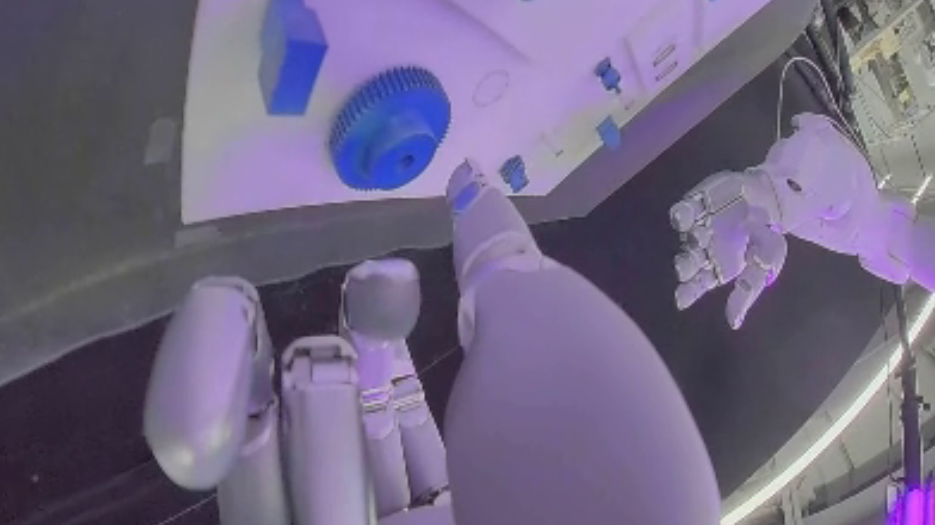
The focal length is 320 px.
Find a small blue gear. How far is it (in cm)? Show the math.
Location: (392, 127)
Edge pixels: (350, 187), (427, 72)
Apparent span = √((427 - 350)² + (187 - 72)²) = 138 px
True span ≈ 5.6 cm
Depth = focal length × true span / apparent span = 320 × 5.6 / 138 = 13.0 cm
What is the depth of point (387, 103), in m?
0.119
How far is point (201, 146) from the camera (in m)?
0.090
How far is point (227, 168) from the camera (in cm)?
10.7
